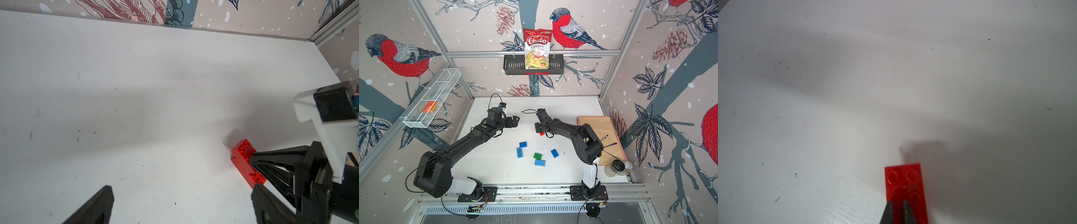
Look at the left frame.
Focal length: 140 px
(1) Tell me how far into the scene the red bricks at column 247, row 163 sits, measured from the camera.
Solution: 10.1 inches
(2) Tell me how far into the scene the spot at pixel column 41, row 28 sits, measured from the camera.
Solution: 11.5 inches
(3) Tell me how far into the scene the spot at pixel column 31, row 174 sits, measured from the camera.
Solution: 8.1 inches
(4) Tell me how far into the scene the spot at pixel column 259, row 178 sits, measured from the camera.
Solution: 10.3 inches
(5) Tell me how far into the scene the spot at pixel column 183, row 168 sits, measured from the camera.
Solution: 10.2 inches
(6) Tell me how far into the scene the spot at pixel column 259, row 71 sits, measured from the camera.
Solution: 16.5 inches
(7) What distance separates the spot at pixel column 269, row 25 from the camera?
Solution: 20.6 inches
